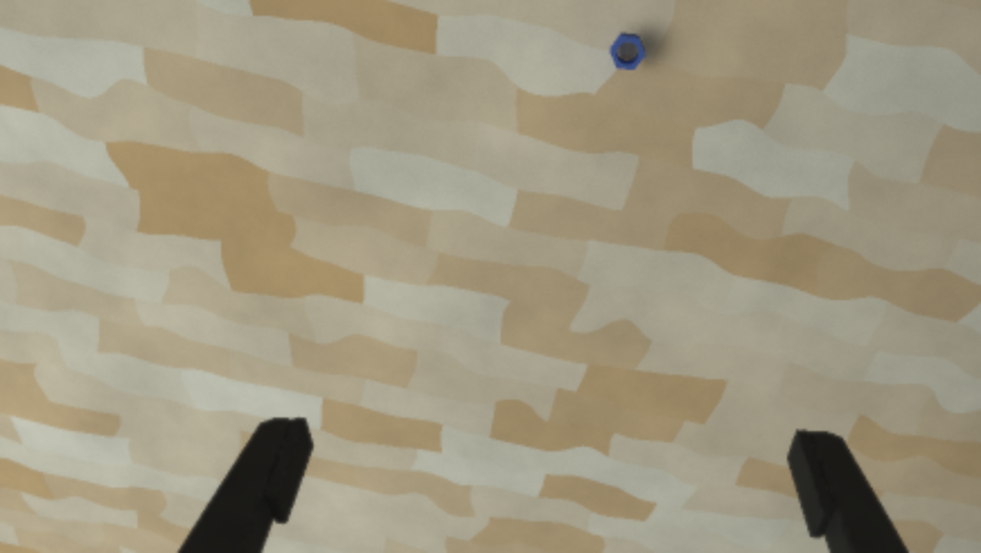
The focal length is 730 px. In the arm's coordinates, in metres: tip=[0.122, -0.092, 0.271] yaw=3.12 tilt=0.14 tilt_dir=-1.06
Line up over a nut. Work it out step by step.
Nut: pixel (628, 39)
Where the gripper would land: (598, 59)
Error right in the image ~ 0.011 m
Error up in the image ~ 0.010 m
Image right, in the arm's axes = (cos(yaw), sin(yaw)) = (cos(3.12), sin(3.12)) = (-1.000, 0.022)
Image up, in the arm's axes = (-sin(yaw), cos(yaw)) = (-0.022, -1.000)
Move = error right * image right + error up * image up = 0.011 * (-1.000, 0.022) + 0.010 * (-0.022, -1.000) = (-0.011, -0.010) m
Goal = tip + move = (0.122, -0.092) + (-0.011, -0.010) = (0.111, -0.102) m
Length of the move = sqrt((-0.011)**2 + (-0.010)**2) = 0.015 m
Lined up before moving (within 0.02 m)? 0.015 < 0.02, so yes
